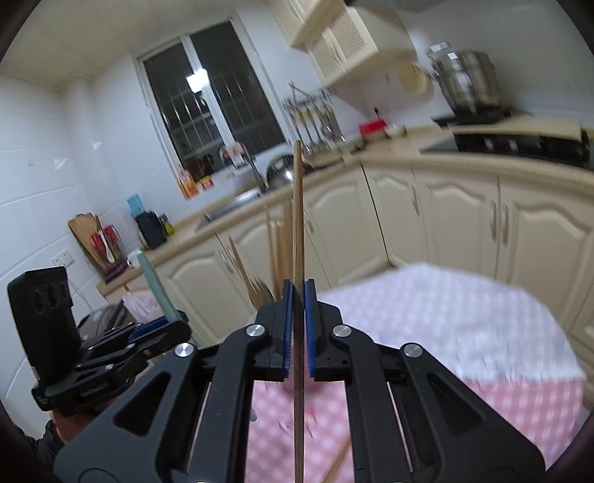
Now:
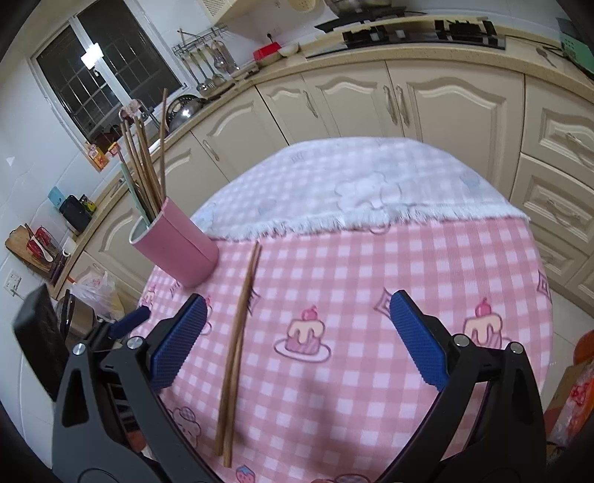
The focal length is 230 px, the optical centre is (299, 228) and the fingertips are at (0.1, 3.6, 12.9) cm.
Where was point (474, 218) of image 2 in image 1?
[551, 381]
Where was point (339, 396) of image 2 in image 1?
out of view
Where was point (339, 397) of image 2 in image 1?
out of view
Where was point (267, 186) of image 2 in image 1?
[389, 310]
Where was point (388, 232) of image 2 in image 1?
[491, 390]
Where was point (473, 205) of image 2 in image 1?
[555, 368]
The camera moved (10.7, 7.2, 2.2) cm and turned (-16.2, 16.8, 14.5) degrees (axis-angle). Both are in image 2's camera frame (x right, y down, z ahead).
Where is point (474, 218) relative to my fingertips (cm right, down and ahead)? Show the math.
Same point in image 1: (551, 381)
Lens distortion: too large to triangulate
Depth by eye: about 17.8 cm
Right of the camera: about 17.2 cm
Down from the camera: about -1.0 cm
From the fingertips = (right, down, depth) - fingertips = (17.2, -1.0, 17.8) - (0.1, 3.6, 12.9) = (17.1, -4.6, 4.9) cm
Would the fingertips close on that exact spot? no
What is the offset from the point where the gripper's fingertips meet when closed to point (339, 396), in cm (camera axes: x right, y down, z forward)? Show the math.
Same point in image 1: out of view, so can't triangulate
Depth by eye: about 14.1 cm
Right of the camera: about 3.1 cm
Down from the camera: about 12.9 cm
From the fingertips = (right, down, depth) - fingertips = (3.1, 12.9, 14.1) - (0.1, 3.6, 12.9) = (3.0, 9.3, 1.2) cm
Would the fingertips close on that exact spot? no
